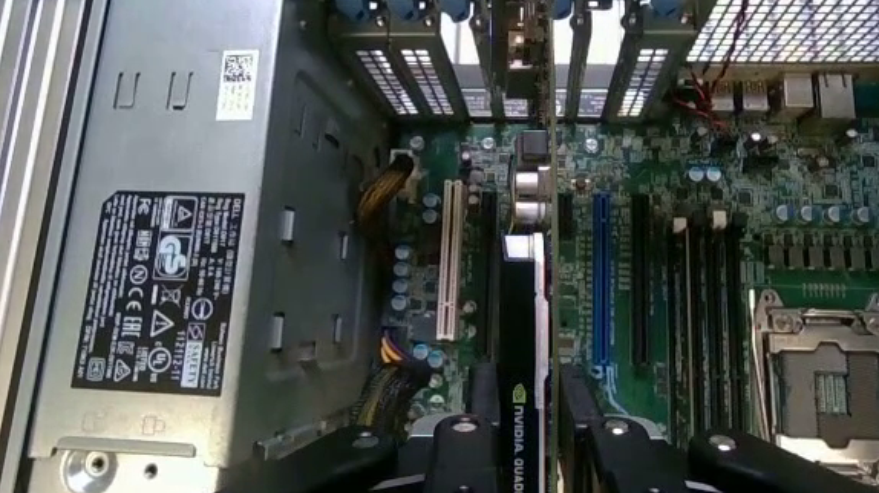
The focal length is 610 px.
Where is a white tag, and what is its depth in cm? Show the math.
Position in the image: (236, 83)
Opposite edges: (234, 120), (240, 51)
Apparent size = √((240 - 234)² + (120 - 51)²) = 69 px
True size ≈ 2.5 cm
Depth = focal length · true size / apparent size = 610 · 2.5 / 69 = 22.1 cm
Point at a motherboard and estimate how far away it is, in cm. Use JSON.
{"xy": [754, 261], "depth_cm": 32.1}
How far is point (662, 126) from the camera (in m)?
0.340
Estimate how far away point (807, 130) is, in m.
0.325
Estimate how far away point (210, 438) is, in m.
0.186
